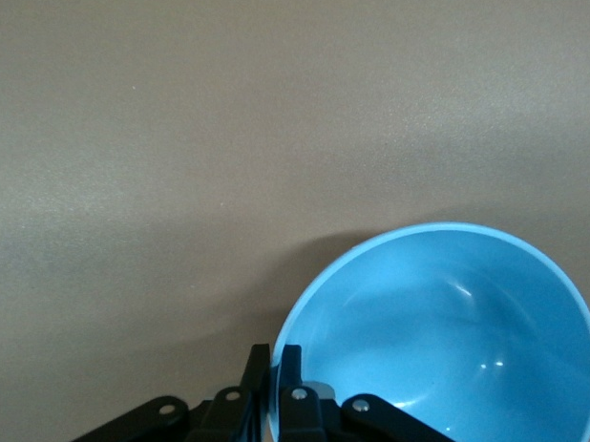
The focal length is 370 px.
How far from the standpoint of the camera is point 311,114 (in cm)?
18.1

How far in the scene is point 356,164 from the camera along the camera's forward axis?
184 millimetres

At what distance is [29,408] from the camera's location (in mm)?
184

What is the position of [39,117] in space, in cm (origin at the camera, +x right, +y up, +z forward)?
(-11.9, 4.8, 17.4)

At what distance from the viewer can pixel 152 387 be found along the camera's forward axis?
0.187 meters

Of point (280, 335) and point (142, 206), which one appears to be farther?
point (142, 206)

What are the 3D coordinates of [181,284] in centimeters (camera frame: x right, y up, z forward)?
(-5.6, -3.2, 18.3)

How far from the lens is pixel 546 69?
18.5cm

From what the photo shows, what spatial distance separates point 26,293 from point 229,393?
128mm

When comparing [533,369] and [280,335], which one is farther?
[533,369]

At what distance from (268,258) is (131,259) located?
0.220ft

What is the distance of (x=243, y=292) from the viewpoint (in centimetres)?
18.5

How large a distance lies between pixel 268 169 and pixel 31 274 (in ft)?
0.413

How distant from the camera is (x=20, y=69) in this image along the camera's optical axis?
0.172 m

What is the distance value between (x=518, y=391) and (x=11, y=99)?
0.902 feet

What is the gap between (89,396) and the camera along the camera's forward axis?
0.185 m

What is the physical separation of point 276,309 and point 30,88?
0.512 ft

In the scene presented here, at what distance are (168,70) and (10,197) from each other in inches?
3.79

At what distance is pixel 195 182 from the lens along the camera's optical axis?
0.180 metres

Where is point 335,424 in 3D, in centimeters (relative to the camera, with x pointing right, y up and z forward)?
(1.2, -6.0, 10.8)
